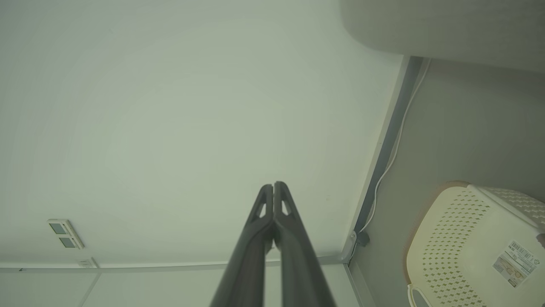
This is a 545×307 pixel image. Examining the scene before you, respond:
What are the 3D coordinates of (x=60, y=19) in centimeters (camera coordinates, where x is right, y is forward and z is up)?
(-54.0, 50.4, 38.5)

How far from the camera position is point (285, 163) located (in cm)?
78.1

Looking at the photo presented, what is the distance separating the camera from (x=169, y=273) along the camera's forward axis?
1.01 m

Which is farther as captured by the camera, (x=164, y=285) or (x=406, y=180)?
(x=164, y=285)

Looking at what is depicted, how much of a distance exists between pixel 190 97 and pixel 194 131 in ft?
0.36

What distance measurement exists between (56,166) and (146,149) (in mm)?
334

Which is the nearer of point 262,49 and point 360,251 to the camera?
point 262,49

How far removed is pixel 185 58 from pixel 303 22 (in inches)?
13.46

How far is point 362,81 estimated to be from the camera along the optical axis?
66.7 cm

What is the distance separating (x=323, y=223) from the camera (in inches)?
37.42

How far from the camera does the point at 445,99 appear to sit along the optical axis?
0.56 m

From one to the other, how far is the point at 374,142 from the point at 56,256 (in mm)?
1447

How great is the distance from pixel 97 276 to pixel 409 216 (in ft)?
4.49

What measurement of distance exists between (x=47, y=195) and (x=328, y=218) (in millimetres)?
1122

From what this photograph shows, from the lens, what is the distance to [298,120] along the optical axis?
27.84 inches

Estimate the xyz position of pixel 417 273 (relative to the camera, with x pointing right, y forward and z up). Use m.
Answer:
(0.356, 0.499, -0.252)

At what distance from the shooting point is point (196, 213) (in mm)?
859

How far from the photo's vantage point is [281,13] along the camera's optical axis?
55.5 cm

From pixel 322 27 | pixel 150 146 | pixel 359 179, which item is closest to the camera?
pixel 322 27

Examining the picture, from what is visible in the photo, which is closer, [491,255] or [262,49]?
[491,255]

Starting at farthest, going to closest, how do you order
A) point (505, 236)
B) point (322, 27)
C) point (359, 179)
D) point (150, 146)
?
point (359, 179), point (150, 146), point (322, 27), point (505, 236)

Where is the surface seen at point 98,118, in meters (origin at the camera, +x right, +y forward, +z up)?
(-0.535, 0.641, 0.159)

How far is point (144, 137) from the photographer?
0.69 metres
